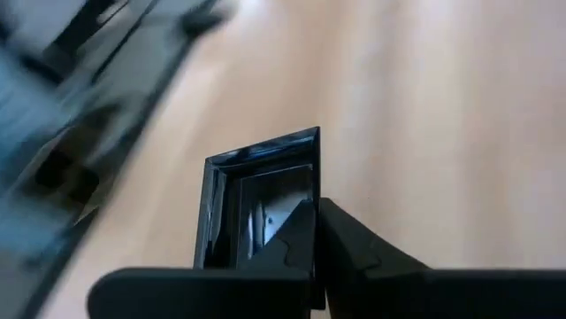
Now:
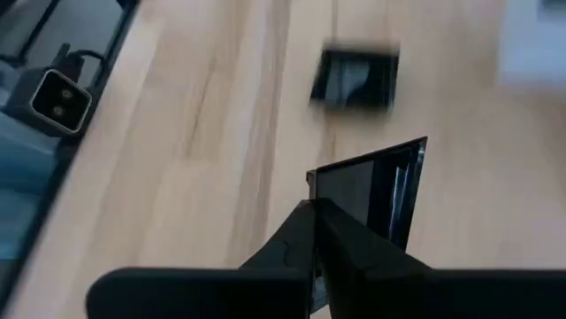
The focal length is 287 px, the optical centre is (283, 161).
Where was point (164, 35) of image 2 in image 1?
[229, 82]
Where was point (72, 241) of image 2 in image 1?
out of view
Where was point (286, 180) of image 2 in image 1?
out of view
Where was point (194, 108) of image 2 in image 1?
hidden
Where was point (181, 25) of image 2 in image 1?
[252, 71]
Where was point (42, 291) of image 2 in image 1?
out of view
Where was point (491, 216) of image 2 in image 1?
out of view
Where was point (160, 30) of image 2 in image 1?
[224, 75]
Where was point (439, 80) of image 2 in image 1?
out of view
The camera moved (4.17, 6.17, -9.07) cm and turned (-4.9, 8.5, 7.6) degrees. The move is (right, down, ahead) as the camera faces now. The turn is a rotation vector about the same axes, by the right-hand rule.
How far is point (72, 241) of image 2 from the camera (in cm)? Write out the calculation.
In image 1: out of view, so can't triangulate
Depth ~ 22.3 cm
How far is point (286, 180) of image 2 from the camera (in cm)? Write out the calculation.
In image 1: out of view, so can't triangulate
Depth ~ 21.2 cm
